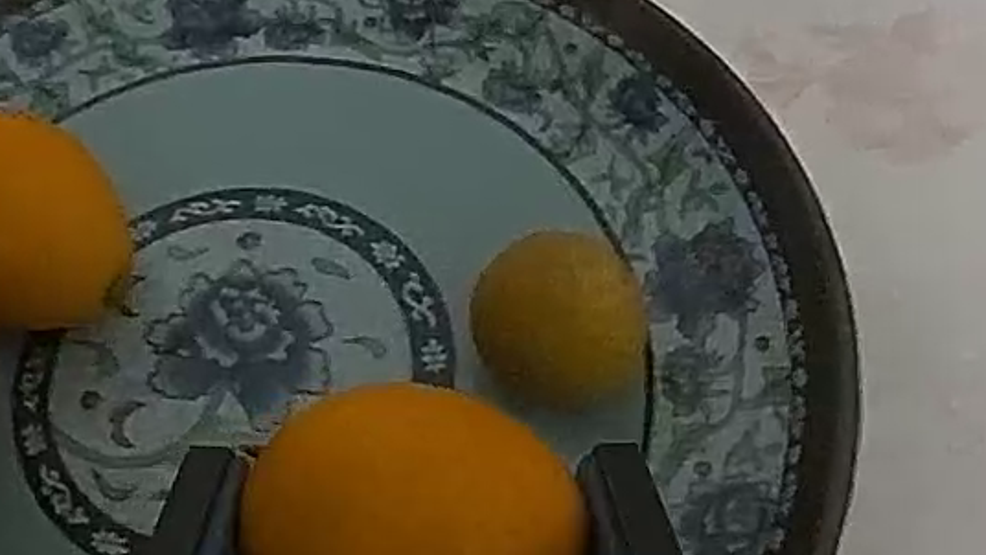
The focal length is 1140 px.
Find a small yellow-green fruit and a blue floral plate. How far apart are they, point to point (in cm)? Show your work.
Small yellow-green fruit: at (556, 318), depth ~ 14.7 cm
Blue floral plate: at (710, 94), depth ~ 17.3 cm
Offset across the image ~ 4.2 cm
Depth offset = 17.3 - 14.7 = 2.6 cm
Distance = sqrt(offset across the image**2 + depth offset**2) = sqrt(4.2**2 + 2.6**2) = 4.9 cm
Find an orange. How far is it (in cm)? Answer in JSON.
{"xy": [407, 543], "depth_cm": 10.1}
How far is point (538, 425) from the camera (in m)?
0.156
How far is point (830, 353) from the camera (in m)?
0.143
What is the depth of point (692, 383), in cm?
15.4
